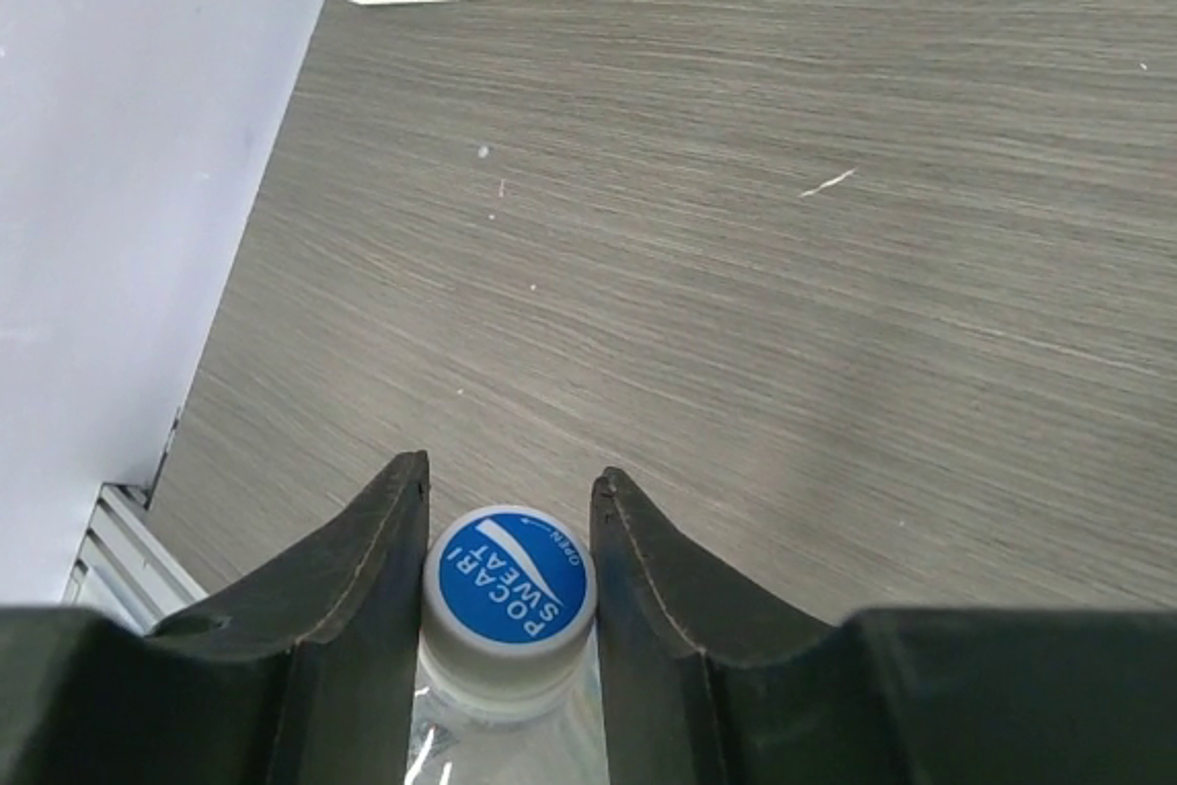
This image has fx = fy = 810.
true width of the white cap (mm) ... 26
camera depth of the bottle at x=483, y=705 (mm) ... 124
